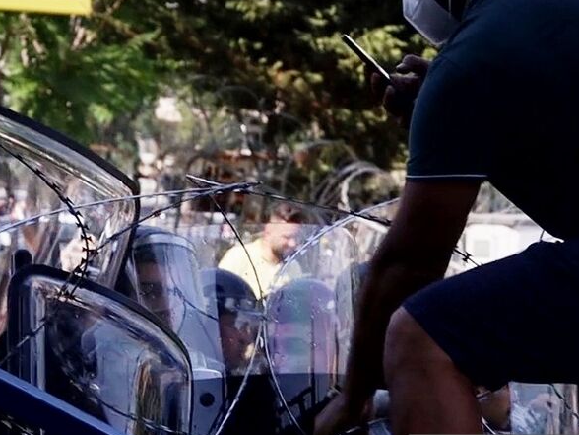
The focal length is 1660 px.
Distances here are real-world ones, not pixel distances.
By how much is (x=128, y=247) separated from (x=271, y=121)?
66.9ft

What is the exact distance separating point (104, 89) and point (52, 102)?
56 cm

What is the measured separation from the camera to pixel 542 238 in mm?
3461

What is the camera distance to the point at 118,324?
3.14 m

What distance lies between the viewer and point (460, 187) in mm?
2616

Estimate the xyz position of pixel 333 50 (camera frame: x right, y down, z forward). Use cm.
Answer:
(60, -227, 2275)

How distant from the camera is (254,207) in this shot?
7.66m

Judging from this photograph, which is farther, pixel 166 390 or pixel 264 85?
pixel 264 85

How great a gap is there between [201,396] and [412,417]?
29.7 inches

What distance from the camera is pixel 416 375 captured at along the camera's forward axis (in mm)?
2536

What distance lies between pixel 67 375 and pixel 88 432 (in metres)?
0.55

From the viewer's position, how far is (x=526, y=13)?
8.64 ft

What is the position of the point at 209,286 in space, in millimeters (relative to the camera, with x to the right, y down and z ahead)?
(-192, 165, 4000)

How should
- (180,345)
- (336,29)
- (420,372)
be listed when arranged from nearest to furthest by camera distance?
(420,372) < (180,345) < (336,29)

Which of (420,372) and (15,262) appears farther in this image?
(15,262)

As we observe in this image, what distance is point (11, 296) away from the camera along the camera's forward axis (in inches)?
128

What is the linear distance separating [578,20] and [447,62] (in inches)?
8.8

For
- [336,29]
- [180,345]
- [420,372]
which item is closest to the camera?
[420,372]

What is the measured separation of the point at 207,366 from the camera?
338 cm

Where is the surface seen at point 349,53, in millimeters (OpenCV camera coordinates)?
(796, -2180, 22201)

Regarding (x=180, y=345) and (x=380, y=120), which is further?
(x=380, y=120)

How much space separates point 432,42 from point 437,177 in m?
0.61

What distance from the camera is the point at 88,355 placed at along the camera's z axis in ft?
10.4
